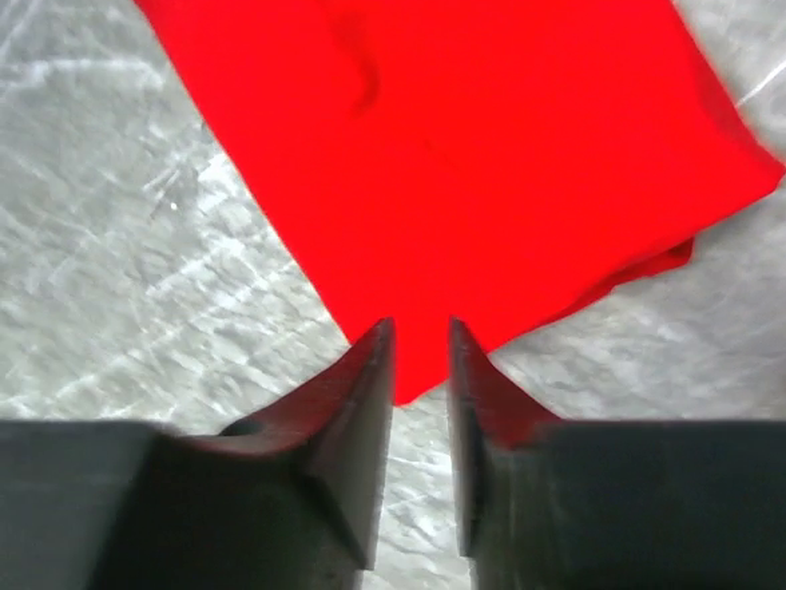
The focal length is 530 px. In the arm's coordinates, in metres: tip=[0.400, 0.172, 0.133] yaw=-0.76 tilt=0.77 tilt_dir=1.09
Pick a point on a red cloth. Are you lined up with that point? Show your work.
Red cloth: pixel (485, 135)
Where the gripper would land if lowered vertically: (486, 274)
Offset right in the image ~ 0.000 m
Offset up in the image ~ 0.064 m
Image right, in the arm's axes = (cos(yaw), sin(yaw)) = (cos(-0.76), sin(-0.76)) = (0.725, -0.689)
Image up, in the arm's axes = (-sin(yaw), cos(yaw)) = (0.689, 0.725)
Move = offset right * image right + offset up * image up = 0.000 * (0.725, -0.689) + 0.064 * (0.689, 0.725) = (0.044, 0.046) m
Target = tip + move = (0.400, 0.172) + (0.044, 0.046) = (0.444, 0.218) m
Length of the move = sqrt(0.044**2 + 0.046**2) = 0.064 m
Lined up (within 0.02 m)? 0.064 >= 0.02, so no
